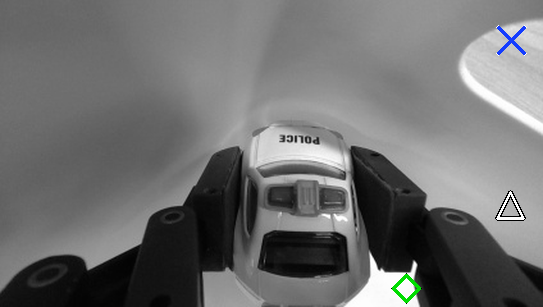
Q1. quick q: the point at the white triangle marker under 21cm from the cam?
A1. yep

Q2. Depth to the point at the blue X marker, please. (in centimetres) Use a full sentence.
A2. Seen from the camera, the point at the blue X marker lies at a depth of 16.0cm.

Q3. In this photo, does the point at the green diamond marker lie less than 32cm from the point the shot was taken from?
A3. yep

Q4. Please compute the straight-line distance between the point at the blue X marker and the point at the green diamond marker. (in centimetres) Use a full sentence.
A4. distance from the point at the blue X marker to the point at the green diamond marker is roughly 15.3cm

